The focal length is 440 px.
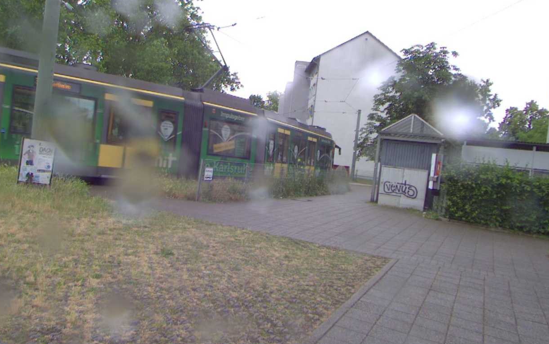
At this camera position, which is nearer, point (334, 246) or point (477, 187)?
point (334, 246)

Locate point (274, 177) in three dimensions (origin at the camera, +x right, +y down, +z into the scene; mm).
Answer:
(-54, 203, 15772)

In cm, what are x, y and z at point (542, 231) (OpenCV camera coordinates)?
(681, 146, 1208)

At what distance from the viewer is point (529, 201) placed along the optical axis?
12.2 m

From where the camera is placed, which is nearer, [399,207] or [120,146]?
[120,146]

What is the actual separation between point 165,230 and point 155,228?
19 centimetres

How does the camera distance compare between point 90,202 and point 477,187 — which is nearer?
point 90,202

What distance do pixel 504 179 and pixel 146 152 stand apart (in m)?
10.2

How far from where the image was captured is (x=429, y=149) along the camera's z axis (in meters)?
16.1

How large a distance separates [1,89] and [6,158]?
1741 millimetres

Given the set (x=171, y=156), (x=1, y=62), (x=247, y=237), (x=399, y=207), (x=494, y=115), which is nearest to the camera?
(x=247, y=237)

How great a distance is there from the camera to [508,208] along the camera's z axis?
1236 cm

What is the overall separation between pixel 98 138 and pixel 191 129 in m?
3.18

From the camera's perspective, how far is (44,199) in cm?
788

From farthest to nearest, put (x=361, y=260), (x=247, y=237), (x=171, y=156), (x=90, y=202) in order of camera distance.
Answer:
(x=171, y=156)
(x=90, y=202)
(x=247, y=237)
(x=361, y=260)

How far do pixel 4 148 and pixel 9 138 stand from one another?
29 centimetres

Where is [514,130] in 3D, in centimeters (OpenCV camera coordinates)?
(3771, -632, 7401)

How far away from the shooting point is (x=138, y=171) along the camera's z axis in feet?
44.3

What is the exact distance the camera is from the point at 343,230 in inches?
379

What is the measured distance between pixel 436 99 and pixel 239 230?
3800 centimetres

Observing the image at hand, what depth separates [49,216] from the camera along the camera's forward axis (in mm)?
7083

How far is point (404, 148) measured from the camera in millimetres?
16465

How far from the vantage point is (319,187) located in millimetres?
19877
